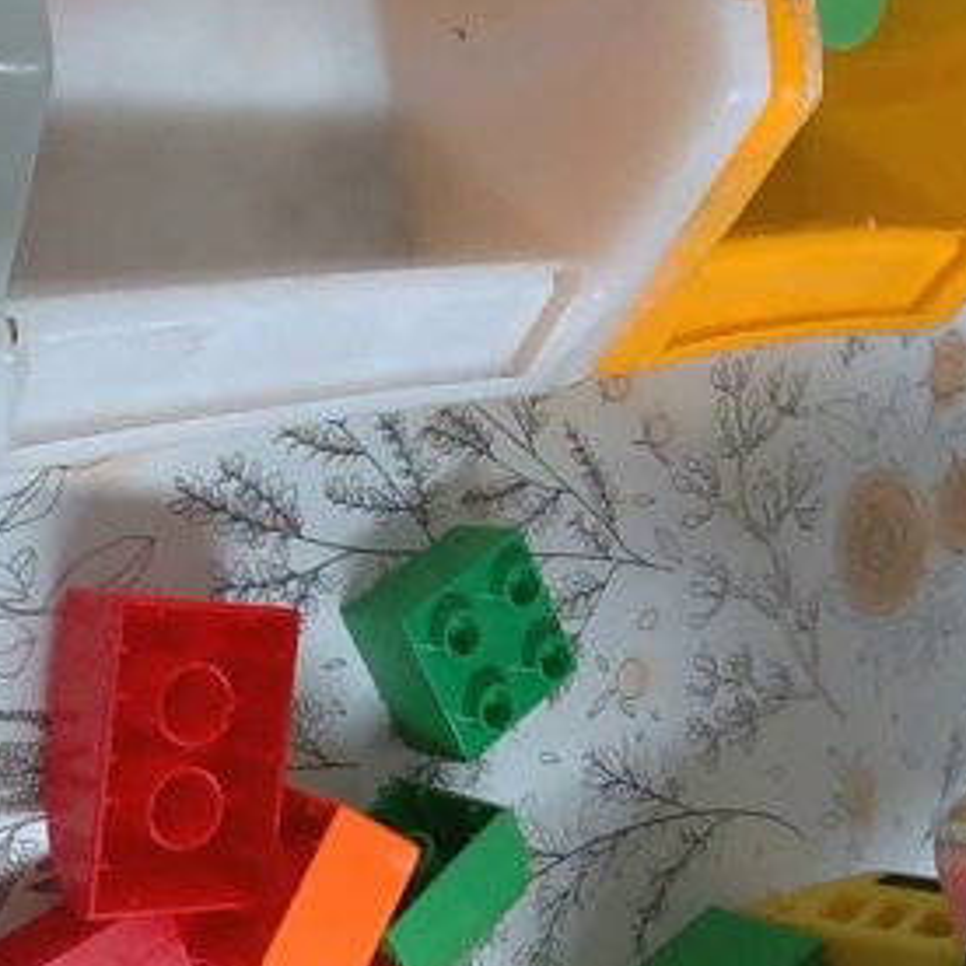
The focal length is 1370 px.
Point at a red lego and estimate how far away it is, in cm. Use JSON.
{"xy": [173, 691], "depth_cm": 20.7}
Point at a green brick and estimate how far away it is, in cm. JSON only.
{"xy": [467, 652], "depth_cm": 24.1}
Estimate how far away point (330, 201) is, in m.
0.24
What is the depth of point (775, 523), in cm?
32.9
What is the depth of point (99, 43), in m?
0.21
